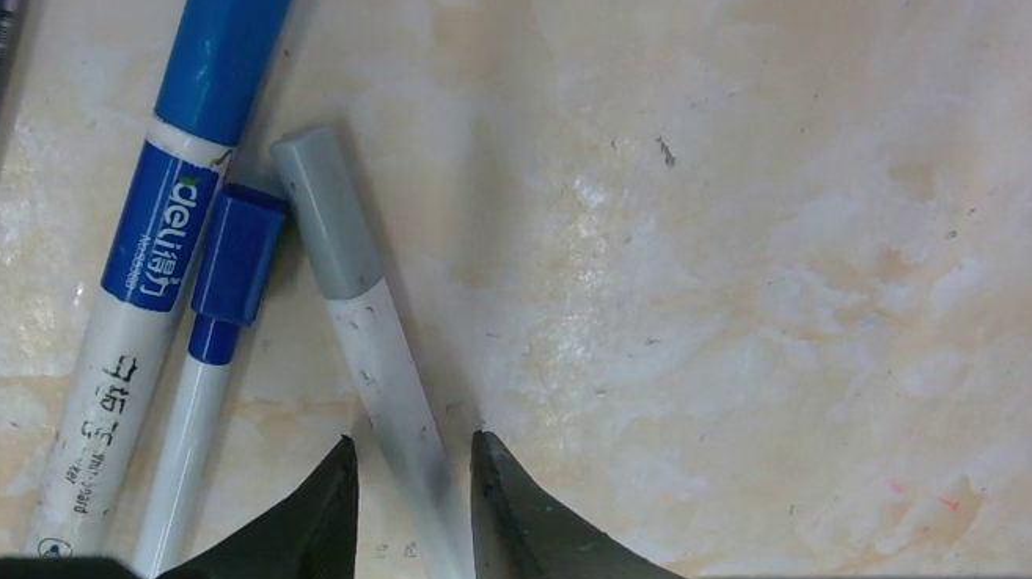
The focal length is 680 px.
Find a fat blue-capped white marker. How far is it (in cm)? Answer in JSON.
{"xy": [159, 220], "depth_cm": 11.6}
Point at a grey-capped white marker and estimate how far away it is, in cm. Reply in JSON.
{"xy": [379, 361], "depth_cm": 13.6}
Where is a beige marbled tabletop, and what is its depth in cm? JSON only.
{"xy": [764, 267], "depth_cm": 14.2}
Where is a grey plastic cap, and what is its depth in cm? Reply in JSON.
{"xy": [321, 204], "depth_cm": 12.3}
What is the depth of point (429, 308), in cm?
14.1
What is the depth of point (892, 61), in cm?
12.8
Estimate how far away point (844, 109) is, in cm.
13.1
